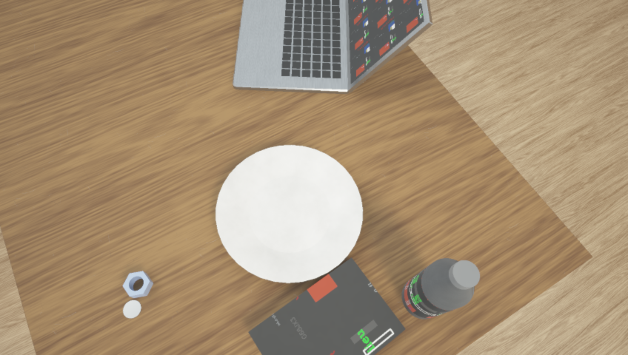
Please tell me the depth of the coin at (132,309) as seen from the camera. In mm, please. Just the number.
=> 564
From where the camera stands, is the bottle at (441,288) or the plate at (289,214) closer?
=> bottle
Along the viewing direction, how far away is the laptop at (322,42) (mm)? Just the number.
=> 780
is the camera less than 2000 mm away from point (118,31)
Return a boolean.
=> True
